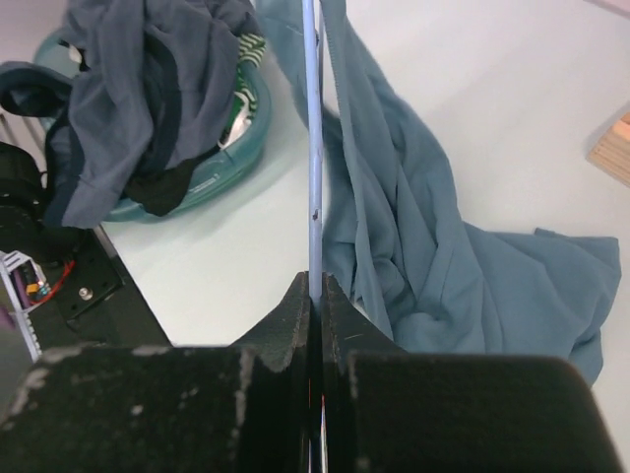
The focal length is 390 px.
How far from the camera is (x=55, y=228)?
0.409 m

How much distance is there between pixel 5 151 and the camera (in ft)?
1.209

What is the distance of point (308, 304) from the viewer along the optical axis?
0.113m

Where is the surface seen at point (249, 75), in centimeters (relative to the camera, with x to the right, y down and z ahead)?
(-8.1, -18.9, 44.3)

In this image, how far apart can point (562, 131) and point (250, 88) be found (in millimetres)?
367

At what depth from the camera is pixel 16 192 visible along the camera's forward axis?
353mm

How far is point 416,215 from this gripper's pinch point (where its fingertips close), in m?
0.238

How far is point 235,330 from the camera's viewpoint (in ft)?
1.301

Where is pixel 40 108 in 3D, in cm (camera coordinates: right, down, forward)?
(-29.9, -14.0, 40.9)

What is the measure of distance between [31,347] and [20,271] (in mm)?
102

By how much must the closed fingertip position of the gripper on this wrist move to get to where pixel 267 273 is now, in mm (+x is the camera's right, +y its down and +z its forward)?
(-56, 20, 271)

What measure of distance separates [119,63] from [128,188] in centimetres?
12.1

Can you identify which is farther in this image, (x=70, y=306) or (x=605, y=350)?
(x=70, y=306)

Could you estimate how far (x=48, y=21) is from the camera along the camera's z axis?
55.4cm

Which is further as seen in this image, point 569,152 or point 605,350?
point 569,152

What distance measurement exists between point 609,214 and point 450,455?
46.7 centimetres

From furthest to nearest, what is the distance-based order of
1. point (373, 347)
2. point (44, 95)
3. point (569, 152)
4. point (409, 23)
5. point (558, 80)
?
point (409, 23), point (558, 80), point (569, 152), point (44, 95), point (373, 347)

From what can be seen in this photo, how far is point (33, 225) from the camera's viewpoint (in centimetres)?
37.6

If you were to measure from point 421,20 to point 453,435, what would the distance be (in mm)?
649

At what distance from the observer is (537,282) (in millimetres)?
339

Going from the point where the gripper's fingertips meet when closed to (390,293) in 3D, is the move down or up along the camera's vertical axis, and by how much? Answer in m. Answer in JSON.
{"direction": "down", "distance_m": 0.032}

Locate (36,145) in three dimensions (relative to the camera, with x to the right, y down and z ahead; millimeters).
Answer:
(-414, -137, 558)

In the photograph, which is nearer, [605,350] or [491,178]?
[605,350]

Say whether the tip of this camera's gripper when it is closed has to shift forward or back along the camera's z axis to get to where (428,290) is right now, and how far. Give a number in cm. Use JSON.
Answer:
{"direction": "forward", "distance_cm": 19.5}

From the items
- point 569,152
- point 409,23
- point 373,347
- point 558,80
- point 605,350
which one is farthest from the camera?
point 409,23

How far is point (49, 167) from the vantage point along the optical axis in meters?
0.390

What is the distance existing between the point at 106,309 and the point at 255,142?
0.247m
